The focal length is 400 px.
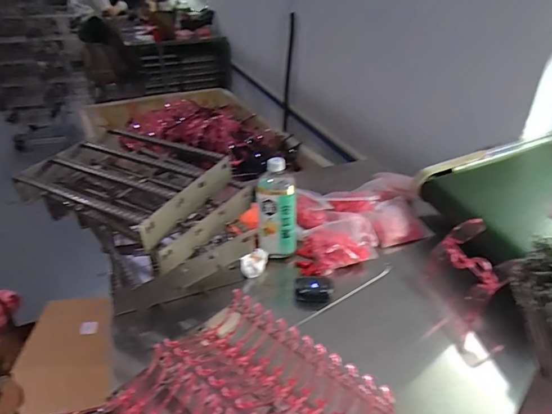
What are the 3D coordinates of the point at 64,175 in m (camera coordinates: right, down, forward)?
(-0.415, -0.061, 0.783)

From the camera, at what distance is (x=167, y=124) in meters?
1.31

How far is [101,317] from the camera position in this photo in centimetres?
101.0

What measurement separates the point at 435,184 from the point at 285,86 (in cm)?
188.0

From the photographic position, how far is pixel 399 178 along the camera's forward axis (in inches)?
43.39

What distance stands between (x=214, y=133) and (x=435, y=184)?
2.242 feet

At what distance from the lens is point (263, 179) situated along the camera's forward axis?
2.760 ft

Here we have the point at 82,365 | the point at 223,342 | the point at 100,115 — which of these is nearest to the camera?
the point at 223,342

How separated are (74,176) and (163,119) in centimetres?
57.0

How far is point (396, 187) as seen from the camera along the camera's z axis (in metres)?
1.09

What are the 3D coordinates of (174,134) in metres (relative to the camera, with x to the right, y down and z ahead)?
(-0.337, -0.243, 1.329)

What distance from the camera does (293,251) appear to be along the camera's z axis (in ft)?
2.86

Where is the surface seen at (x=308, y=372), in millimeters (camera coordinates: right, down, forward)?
(45, 227, 545)

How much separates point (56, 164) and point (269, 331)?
0.51 m

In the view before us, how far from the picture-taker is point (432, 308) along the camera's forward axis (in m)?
0.80

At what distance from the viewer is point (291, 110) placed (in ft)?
7.75

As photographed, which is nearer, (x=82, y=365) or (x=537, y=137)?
(x=82, y=365)

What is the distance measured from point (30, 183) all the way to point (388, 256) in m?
0.74

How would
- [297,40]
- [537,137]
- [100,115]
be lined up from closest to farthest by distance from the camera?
[537,137] < [100,115] < [297,40]

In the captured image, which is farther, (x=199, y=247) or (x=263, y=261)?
(x=263, y=261)

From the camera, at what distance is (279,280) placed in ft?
2.89

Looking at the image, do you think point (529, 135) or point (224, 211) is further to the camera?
point (529, 135)

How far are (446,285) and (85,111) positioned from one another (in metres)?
1.74
